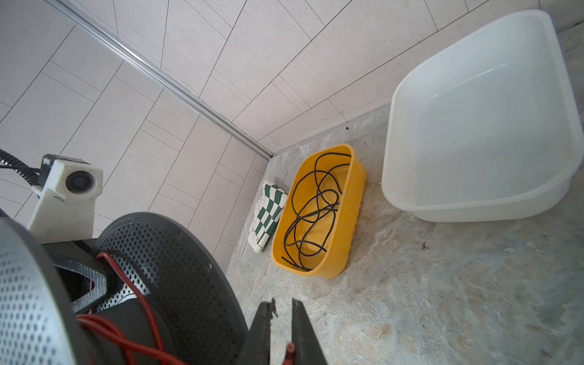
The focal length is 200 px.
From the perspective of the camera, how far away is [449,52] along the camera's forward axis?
30.2 centimetres

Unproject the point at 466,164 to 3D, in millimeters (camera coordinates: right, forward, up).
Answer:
(248, 275, 41)

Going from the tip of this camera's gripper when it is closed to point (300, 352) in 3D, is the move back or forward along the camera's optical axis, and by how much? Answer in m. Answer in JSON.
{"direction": "back", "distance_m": 0.031}

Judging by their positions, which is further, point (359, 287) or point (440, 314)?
point (359, 287)

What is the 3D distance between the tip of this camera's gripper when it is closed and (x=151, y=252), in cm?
10.1

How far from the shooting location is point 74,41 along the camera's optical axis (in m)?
0.582

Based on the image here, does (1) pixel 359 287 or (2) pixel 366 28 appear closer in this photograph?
(1) pixel 359 287

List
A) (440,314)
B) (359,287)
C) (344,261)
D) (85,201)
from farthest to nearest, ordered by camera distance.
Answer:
(344,261) > (359,287) > (440,314) > (85,201)

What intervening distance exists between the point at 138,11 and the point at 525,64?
29.52 inches

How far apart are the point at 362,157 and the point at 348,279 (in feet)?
0.779

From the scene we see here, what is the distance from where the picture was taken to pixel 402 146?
1.070 ft

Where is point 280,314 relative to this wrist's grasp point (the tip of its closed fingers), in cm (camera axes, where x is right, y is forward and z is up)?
(0.0, 32.9, -17.7)

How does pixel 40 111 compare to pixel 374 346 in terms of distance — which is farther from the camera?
pixel 40 111

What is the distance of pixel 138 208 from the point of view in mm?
654

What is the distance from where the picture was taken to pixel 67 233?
20.4 centimetres

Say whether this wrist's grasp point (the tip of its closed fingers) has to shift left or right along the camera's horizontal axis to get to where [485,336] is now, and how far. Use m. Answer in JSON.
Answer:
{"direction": "right", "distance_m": 0.202}

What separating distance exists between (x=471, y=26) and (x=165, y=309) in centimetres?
50.2

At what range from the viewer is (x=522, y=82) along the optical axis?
0.865 ft

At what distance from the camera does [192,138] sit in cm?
74.1

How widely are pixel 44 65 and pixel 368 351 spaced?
0.959 metres

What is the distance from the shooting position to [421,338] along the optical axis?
0.237 meters

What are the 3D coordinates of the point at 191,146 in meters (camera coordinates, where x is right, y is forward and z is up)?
(-0.324, 0.737, 0.170)

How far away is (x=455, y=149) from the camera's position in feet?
0.964

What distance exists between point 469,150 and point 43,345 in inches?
16.06

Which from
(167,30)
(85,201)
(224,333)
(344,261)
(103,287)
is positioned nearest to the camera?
(224,333)

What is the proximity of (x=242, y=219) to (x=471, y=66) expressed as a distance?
734 mm

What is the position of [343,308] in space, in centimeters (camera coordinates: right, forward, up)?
(9.8, 32.5, -16.5)
